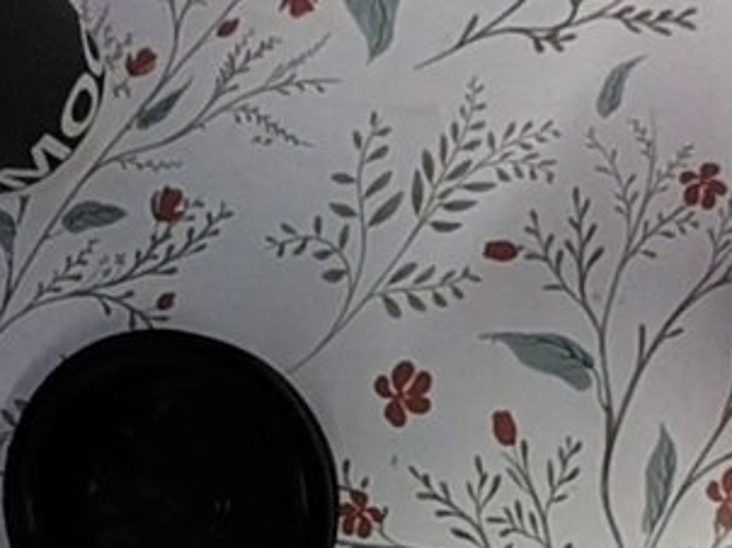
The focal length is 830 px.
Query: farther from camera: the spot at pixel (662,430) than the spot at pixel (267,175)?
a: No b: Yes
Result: a
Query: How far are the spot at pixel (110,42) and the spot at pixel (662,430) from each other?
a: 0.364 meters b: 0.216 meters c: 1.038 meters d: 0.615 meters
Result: b
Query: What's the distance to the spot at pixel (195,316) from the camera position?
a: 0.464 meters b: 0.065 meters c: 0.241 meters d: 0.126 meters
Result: c
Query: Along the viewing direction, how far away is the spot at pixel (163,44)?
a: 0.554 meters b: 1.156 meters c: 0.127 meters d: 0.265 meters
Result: d
